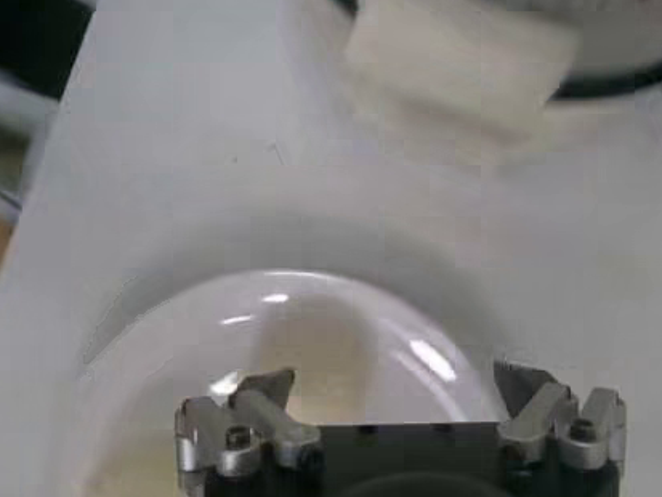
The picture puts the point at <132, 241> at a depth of 0.39 metres.
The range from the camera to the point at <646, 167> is 0.38 metres.
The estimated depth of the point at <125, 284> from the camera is 0.38 metres.
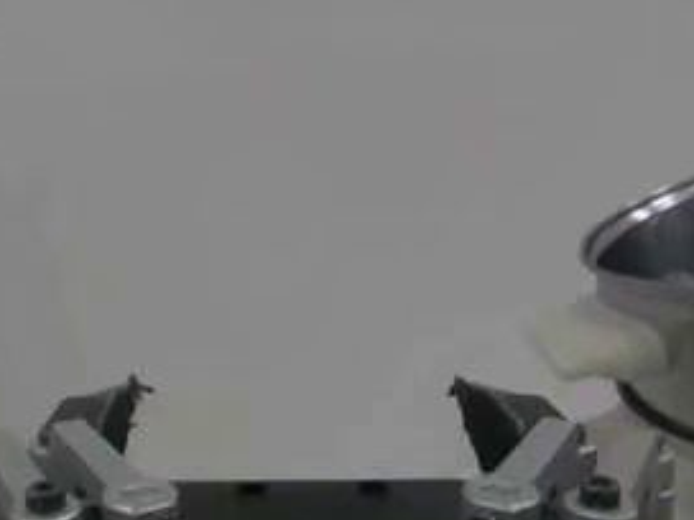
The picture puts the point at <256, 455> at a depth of 0.70 metres.
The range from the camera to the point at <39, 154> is 0.65 metres.
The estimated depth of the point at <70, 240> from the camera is 0.67 metres.
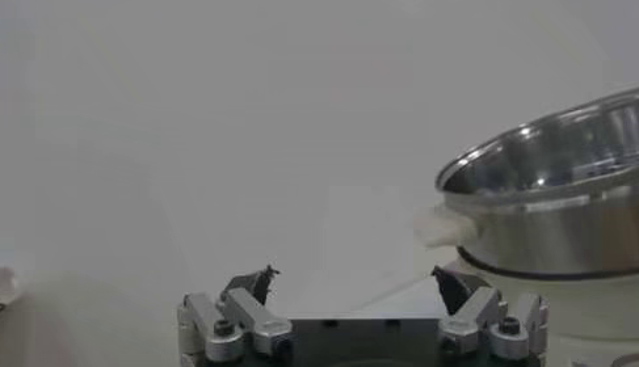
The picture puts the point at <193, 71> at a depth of 0.64 metres.
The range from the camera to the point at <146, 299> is 0.68 metres.
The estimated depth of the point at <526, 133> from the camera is 0.51 metres.
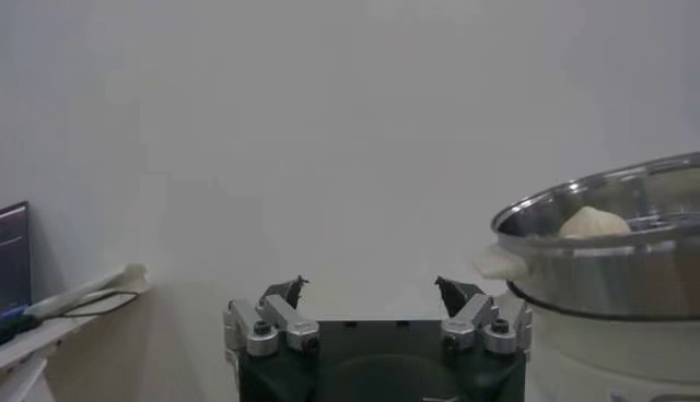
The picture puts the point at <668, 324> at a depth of 0.27 metres.
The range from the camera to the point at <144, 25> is 0.66 metres.
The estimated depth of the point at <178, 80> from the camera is 0.67 metres.
